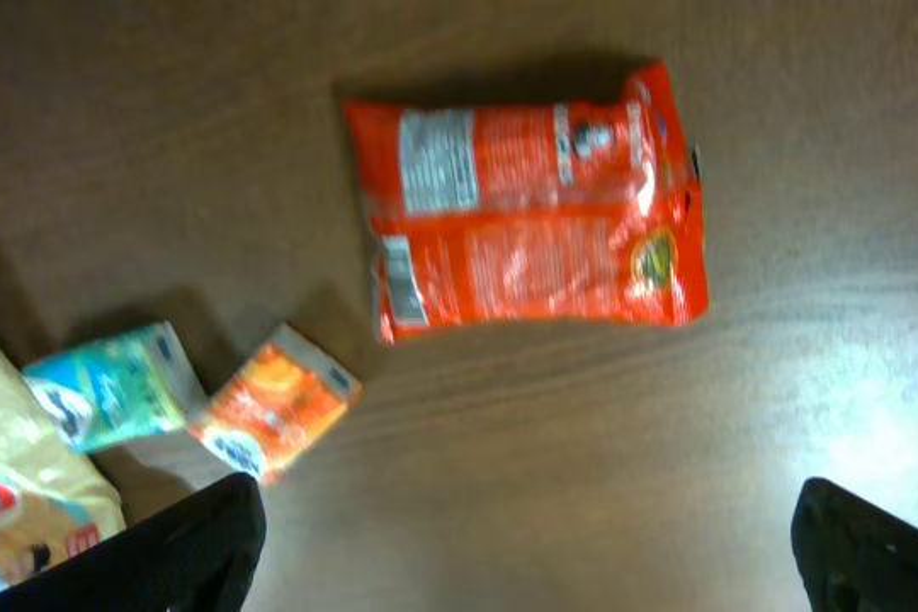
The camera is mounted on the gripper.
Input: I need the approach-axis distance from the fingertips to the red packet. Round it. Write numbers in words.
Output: fifteen centimetres
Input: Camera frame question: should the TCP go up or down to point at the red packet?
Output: up
